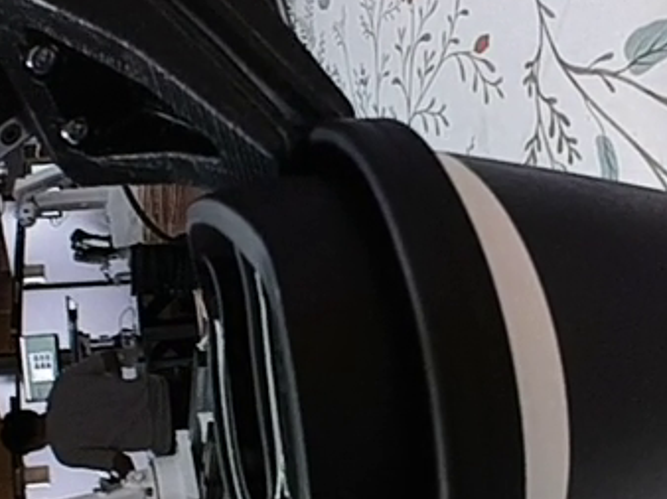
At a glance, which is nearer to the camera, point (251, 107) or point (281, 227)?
point (281, 227)

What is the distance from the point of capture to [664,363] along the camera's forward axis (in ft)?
0.261

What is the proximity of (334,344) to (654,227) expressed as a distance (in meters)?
0.052

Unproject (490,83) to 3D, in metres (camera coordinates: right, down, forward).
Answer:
(0.060, -0.065, 0.253)

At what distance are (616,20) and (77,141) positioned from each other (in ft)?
0.505

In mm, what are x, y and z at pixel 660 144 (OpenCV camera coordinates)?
(89, -31, 170)

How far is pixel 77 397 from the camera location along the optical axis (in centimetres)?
268.2

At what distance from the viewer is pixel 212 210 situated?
0.296 ft

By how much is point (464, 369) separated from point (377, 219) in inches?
0.82

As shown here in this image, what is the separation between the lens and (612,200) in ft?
0.308

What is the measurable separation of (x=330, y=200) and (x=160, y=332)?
11.908 feet

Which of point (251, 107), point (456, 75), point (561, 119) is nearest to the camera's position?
point (251, 107)

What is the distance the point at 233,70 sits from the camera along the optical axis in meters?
0.101

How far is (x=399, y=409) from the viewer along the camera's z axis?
7.1cm

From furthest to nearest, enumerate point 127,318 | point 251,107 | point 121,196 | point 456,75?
1. point 127,318
2. point 121,196
3. point 456,75
4. point 251,107

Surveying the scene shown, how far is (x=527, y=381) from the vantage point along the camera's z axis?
7.1 cm

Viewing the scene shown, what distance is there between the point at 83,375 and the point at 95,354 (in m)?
0.324

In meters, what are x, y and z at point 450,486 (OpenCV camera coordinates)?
(0.012, 0.025, 0.067)

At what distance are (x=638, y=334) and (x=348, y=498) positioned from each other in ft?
0.137

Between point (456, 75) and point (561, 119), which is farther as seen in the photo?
point (456, 75)

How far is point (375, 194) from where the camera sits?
79mm

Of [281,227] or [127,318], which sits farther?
[127,318]

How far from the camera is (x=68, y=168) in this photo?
0.148 metres
